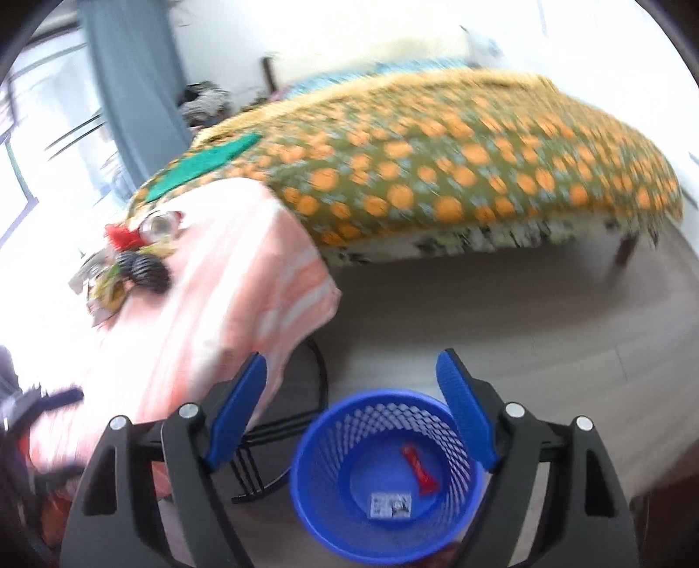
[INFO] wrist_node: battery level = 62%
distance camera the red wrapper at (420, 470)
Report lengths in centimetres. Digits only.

43.1

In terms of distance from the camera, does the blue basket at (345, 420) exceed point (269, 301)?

Yes

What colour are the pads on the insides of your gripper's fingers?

The pads on your gripper's fingers are blue.

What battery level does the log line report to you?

The log line reports a battery level of 62%.

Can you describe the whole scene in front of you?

You are in a bedroom, with a bed under a patterned cover at the back and a cloth-covered table holding several small items on the left. A round basket with a couple of small things inside sits on the floor between your gripper's fingers. A curtain hangs beside a bright window at the upper left.

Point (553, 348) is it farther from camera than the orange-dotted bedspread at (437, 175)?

Yes

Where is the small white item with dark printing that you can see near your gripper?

In the round basket

